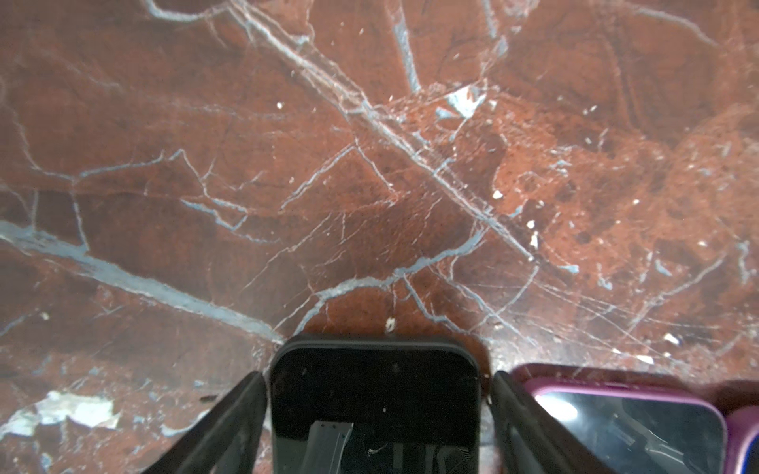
how much to nudge the hand left or right for the phone at [375, 403]
Report lengths in cm. 0.1 centimetres left.
Report the depth value at the phone at [375, 403]. Report lengths in cm. Approx. 9.3 centimetres.
